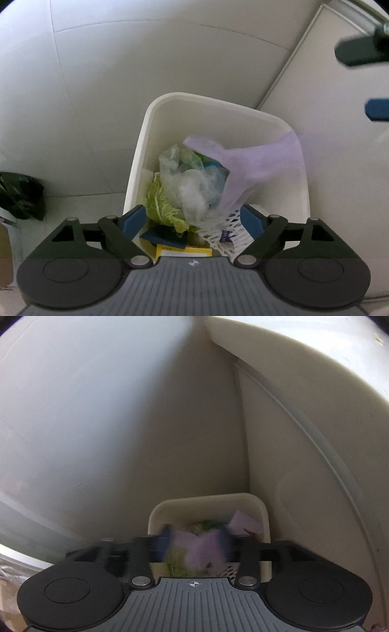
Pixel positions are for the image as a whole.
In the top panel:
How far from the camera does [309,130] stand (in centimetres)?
20.8

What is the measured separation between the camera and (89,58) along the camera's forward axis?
16.2cm

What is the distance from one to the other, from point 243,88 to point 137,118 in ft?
0.593

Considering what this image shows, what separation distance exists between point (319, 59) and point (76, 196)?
68.5cm

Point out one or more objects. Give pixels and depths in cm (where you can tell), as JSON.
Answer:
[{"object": "white net", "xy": [226, 233]}, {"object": "black plastic bag", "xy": [22, 194]}, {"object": "cream waste bin", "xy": [218, 99]}, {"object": "cabbage leaf", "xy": [160, 207]}, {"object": "white cabinet panel", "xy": [340, 158], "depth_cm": 16.6}, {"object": "clear plastic bag", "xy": [192, 184]}]

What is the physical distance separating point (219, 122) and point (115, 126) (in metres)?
0.175

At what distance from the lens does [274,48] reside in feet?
0.645

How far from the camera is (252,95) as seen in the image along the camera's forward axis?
280 mm

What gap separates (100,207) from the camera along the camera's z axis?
513mm

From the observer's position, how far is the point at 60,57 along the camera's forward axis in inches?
5.59

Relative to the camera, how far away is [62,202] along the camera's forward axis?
1.562ft

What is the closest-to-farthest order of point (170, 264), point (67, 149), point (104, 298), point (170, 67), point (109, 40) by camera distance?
point (104, 298)
point (170, 264)
point (109, 40)
point (170, 67)
point (67, 149)

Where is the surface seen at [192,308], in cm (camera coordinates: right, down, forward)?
(0.0, 4.2, 4.1)

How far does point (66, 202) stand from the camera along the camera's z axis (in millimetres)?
481

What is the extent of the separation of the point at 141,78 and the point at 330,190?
293 millimetres

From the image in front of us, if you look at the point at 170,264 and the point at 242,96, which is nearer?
the point at 170,264

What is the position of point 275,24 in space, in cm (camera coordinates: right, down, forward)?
(10.7, -18.5, 15.9)

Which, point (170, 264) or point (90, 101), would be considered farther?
point (90, 101)
